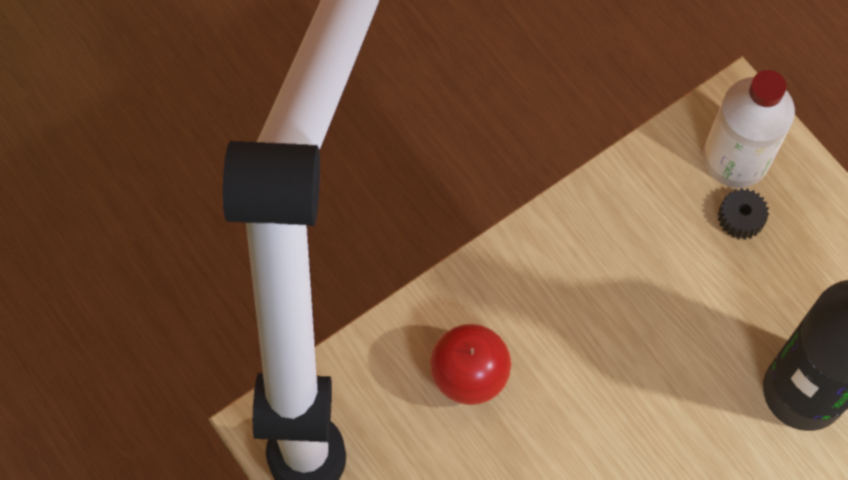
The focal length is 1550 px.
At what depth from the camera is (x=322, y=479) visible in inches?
51.96

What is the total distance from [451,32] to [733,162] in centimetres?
111.4

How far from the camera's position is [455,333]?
4.409ft

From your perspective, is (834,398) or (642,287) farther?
(642,287)

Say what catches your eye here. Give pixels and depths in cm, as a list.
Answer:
- gear (740,221): 142.4 cm

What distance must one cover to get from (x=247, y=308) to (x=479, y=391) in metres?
1.014

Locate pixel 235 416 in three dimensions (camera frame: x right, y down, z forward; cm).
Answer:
(-16.8, 15.7, 137.6)

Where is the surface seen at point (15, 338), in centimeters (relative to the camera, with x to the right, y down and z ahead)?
(-60.2, 14.5, 227.9)

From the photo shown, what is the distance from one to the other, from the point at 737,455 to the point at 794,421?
5.8cm

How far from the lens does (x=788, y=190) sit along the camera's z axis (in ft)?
4.781

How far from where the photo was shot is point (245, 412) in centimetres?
137.7

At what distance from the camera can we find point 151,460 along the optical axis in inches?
87.09

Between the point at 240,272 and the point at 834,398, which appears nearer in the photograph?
the point at 834,398

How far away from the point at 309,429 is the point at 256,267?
19.1cm

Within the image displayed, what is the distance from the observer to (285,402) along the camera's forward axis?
3.811ft

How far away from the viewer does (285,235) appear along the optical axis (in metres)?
1.008

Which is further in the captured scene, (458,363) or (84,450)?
(84,450)

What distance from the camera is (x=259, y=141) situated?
1006 mm
